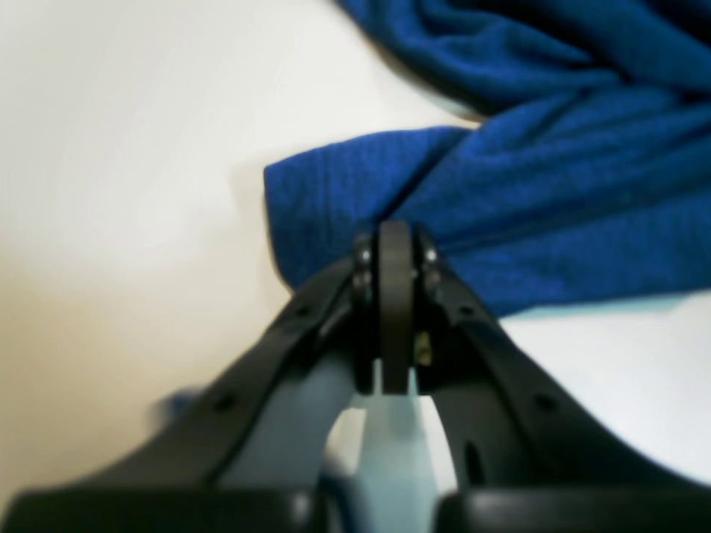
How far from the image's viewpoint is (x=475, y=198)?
130 millimetres

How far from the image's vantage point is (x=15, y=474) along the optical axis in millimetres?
134

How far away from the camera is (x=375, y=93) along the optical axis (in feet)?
0.52

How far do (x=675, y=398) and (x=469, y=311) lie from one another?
11.0cm

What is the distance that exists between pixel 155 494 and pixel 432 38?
0.17 meters

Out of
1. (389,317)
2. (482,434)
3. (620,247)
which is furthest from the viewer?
(620,247)

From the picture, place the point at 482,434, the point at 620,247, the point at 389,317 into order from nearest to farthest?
1. the point at 482,434
2. the point at 389,317
3. the point at 620,247

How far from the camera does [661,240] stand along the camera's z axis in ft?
0.44

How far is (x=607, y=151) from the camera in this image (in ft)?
0.45

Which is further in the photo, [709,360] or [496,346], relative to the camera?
[709,360]

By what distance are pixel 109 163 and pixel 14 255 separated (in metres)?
0.04

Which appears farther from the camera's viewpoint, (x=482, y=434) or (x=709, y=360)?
(x=709, y=360)

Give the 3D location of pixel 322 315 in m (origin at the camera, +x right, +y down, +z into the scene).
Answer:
(-0.007, 0.010, 0.083)

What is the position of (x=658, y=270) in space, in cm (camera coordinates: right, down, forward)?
(10.8, 0.1, 13.4)

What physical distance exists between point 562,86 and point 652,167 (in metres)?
0.04

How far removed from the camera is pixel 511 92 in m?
0.15

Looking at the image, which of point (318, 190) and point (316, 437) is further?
point (318, 190)

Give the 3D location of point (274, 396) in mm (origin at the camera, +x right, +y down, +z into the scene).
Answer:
(-13, 21, 65)

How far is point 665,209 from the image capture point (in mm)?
134

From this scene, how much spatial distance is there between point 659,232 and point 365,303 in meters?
0.11

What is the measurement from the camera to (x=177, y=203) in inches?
5.89

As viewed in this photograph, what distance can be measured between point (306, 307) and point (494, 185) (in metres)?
0.08

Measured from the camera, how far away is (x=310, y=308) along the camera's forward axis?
0.285ft
